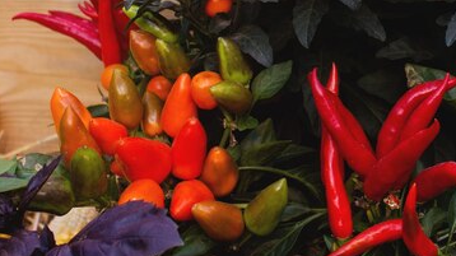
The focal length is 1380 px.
- how far away is the purple basil leaf seen at (111, 245) from the camera in this shot
- 645 mm
- Please estimate the real-world length of the orange pepper seen at (178, 106), taking its longest visible dimension.
- 36 mm
- What depth would a depth sensor at the camera report for the orange pepper seen at (178, 106)?
- 756 mm
- From this photo, how wide is the orange pepper seen at (178, 106)?
- 18 mm
- Longest visible extent of the red chili pepper seen at (335, 176)?
- 95 mm
